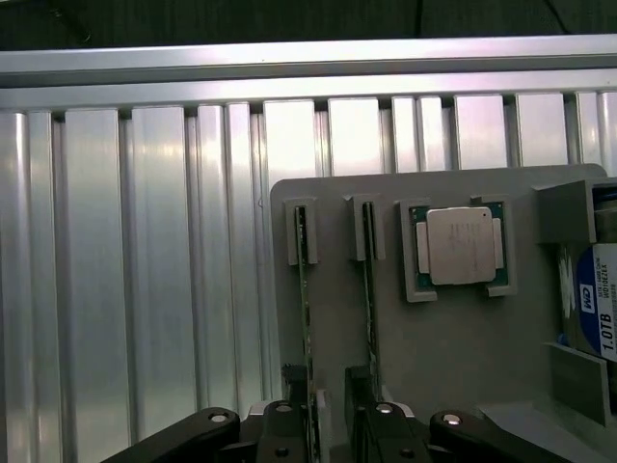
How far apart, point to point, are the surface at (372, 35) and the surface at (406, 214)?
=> Roughly 1.073 m.
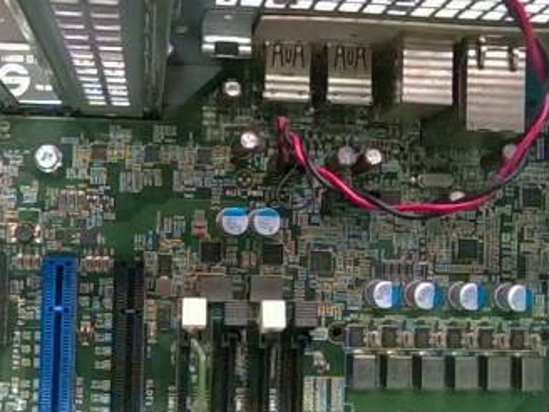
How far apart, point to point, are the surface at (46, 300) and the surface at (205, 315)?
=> Roughly 0.047 m.
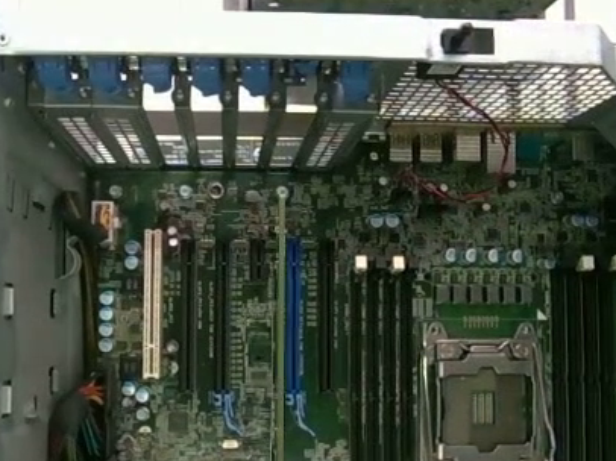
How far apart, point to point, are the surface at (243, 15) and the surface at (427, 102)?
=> Roughly 0.126 m.
